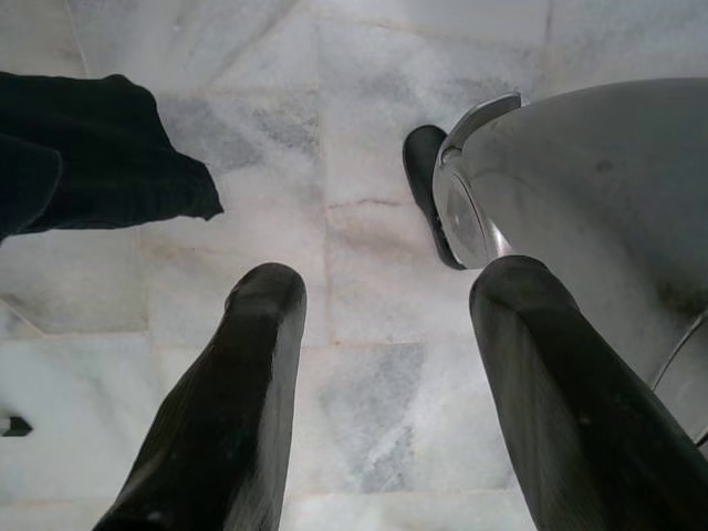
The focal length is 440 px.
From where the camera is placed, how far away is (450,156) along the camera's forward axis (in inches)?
15.46

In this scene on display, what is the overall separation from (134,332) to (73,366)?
4.59 inches

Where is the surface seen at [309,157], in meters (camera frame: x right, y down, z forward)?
(-0.058, -0.140, 0.560)

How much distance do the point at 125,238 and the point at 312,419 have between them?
36.4 centimetres

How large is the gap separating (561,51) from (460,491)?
2.013ft

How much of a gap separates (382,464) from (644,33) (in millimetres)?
651

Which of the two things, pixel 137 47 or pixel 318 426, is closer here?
pixel 137 47

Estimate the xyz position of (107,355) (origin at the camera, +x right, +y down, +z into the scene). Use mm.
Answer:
(-358, 125, 638)

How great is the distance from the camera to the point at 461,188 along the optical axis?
0.952 ft

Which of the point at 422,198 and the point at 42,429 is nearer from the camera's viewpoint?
the point at 422,198

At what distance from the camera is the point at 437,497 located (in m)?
0.67

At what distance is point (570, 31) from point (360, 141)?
27.4 cm

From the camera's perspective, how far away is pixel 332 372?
62.8cm

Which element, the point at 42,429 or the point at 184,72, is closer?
the point at 184,72

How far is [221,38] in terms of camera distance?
53.7cm

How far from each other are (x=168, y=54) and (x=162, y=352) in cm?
39.4

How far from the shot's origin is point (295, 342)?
9.0 cm

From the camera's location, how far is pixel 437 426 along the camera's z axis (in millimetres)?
648

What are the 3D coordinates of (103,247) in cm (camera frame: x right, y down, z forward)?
(-34.5, -3.0, 60.4)

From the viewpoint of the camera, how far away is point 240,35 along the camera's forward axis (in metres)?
0.54

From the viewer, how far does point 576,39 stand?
51.3cm
